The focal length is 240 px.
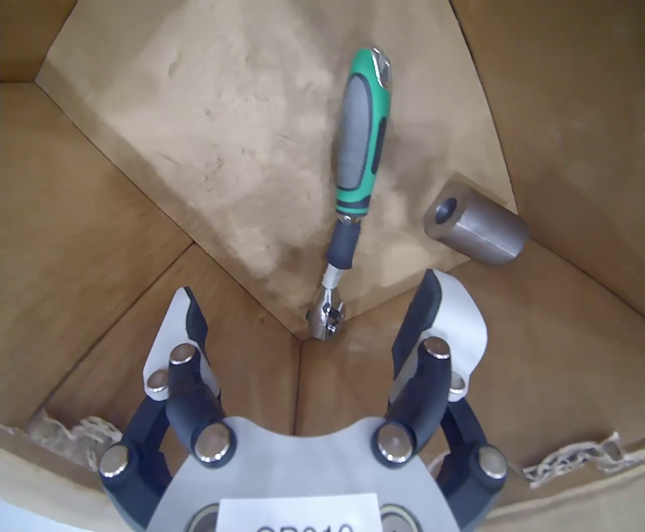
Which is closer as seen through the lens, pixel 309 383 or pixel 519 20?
pixel 519 20

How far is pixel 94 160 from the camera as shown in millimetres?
154

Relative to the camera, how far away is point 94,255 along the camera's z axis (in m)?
0.13

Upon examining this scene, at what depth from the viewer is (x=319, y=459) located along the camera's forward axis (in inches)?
2.21

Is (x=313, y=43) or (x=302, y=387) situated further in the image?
(x=302, y=387)

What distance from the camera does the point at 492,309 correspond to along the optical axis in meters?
0.16

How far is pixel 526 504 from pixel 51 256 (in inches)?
9.48

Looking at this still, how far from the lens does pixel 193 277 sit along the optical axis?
0.18 meters

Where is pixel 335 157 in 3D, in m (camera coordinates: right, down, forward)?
(0.014, -0.071, 0.161)

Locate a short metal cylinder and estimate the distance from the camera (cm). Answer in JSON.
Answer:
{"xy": [476, 229], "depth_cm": 14.8}

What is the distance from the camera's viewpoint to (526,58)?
0.09m

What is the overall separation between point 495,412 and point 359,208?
13.6 centimetres

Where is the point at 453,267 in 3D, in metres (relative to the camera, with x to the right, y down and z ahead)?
(0.120, 0.004, 0.207)

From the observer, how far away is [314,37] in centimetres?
12.7

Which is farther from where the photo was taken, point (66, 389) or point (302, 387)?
point (302, 387)

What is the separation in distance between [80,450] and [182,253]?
12.4cm

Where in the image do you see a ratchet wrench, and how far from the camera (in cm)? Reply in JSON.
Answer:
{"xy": [355, 151], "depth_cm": 13.6}

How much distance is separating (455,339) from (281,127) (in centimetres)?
15.0

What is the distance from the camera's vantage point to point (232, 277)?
21.6 centimetres
